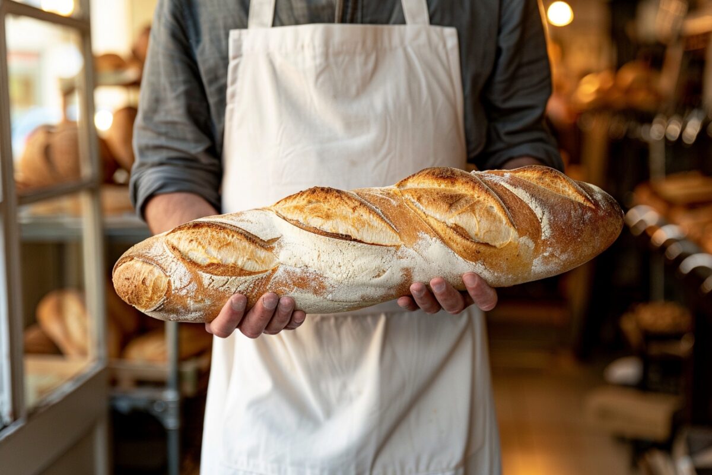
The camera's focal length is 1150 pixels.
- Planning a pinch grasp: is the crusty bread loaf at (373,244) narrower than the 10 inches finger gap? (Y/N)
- Y
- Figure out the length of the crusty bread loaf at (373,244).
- 20.1 inches
